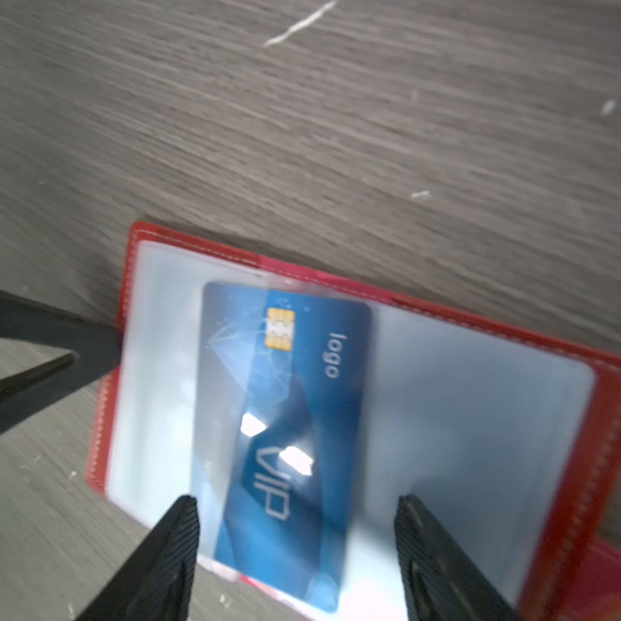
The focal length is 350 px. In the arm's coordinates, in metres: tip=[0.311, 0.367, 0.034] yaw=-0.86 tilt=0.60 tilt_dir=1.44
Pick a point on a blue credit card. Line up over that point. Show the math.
Blue credit card: pixel (286, 343)
Going straight down, the gripper lands at: (318, 499)
Error right in the picture ~ -0.009 m
Error up in the picture ~ 0.042 m
Picture right, in the arm's axes = (cos(yaw), sin(yaw)) = (cos(-0.86), sin(-0.86)) = (0.652, -0.758)
Picture up, in the arm's axes = (-sin(yaw), cos(yaw)) = (0.758, 0.652)
Move = error right * picture right + error up * picture up = -0.009 * (0.652, -0.758) + 0.042 * (0.758, 0.652) = (0.026, 0.034) m
New position = tip + move = (0.311, 0.367) + (0.026, 0.034) = (0.337, 0.401) m
Distance to move = sqrt(0.026**2 + 0.034**2) = 0.043 m
Lined up already (within 0.02 m)? 0.043 >= 0.02, so no
